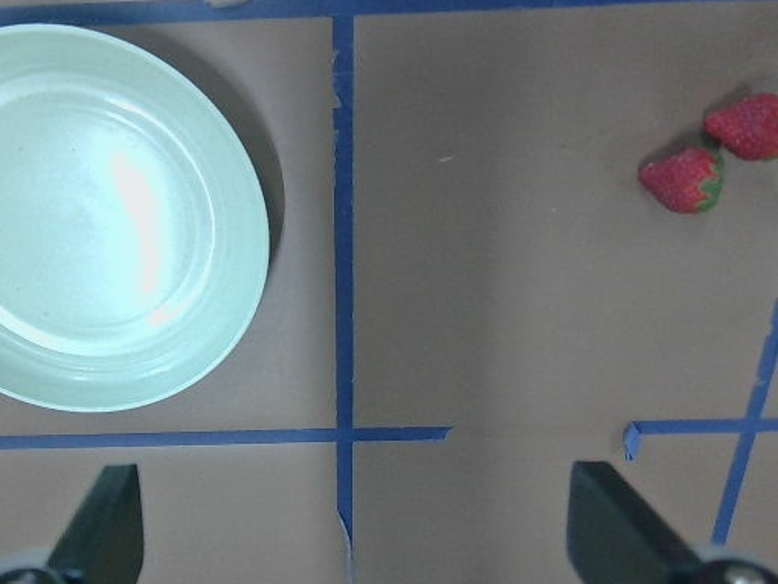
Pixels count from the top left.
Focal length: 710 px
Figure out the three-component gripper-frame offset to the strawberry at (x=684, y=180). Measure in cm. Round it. Move 16 cm to the right, 6 cm up and 19 cm forward.
